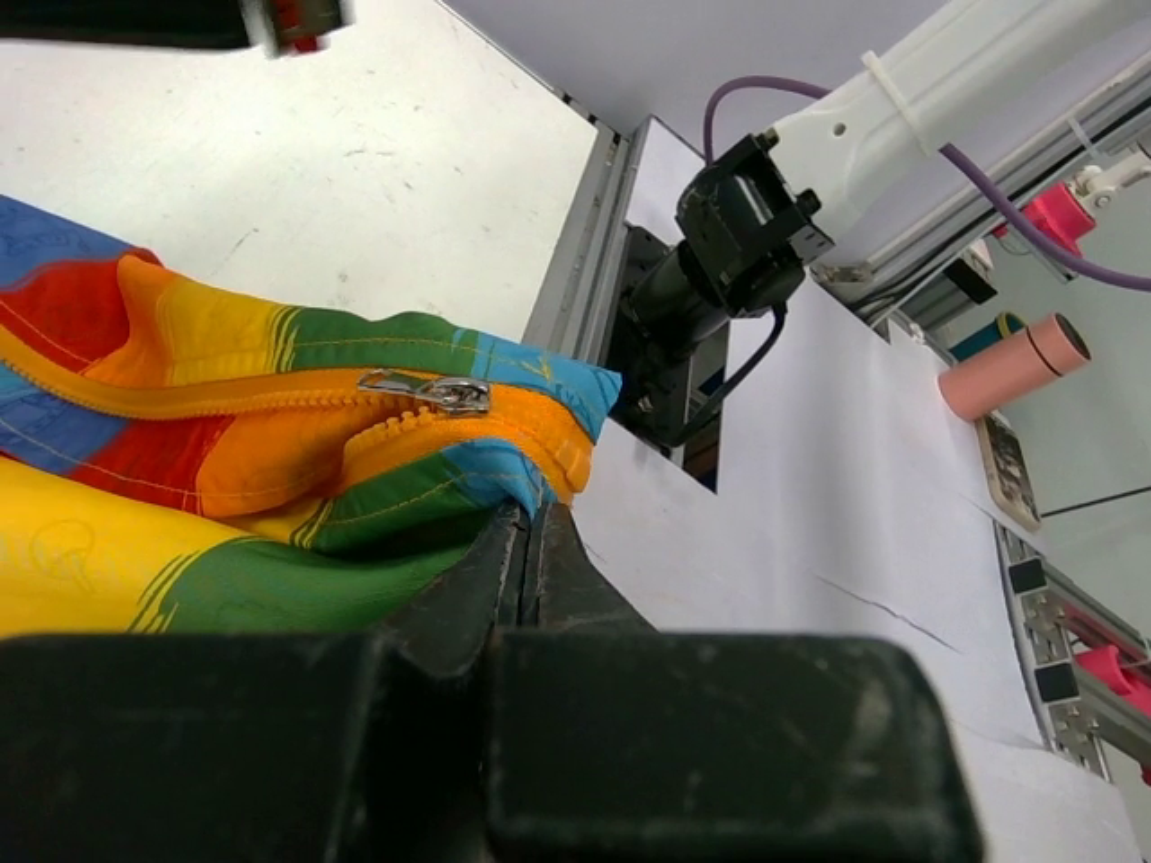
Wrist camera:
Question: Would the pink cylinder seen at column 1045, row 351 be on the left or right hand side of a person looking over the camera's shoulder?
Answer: right

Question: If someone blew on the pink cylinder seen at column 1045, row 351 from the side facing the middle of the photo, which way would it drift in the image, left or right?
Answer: right

